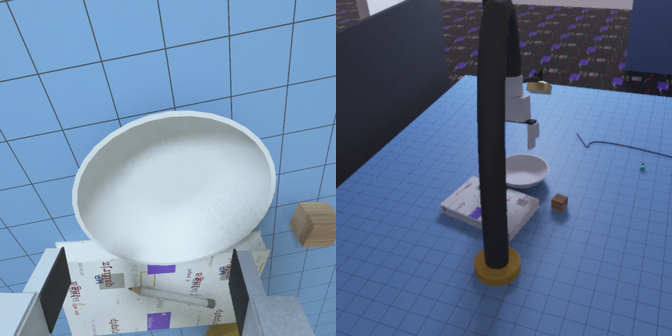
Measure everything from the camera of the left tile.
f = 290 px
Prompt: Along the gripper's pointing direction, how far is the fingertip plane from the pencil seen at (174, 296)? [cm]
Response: 8.1 cm.

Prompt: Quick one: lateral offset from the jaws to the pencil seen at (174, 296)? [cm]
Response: 1.4 cm to the right, more or less.

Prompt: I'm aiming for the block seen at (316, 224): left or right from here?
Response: For the block seen at (316, 224), it's right.

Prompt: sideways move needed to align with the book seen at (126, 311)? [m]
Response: Approximately 0.033 m to the left.

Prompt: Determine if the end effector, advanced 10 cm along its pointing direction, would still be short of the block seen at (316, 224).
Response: no

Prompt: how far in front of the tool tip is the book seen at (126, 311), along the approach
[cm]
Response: Approximately 8.6 cm.

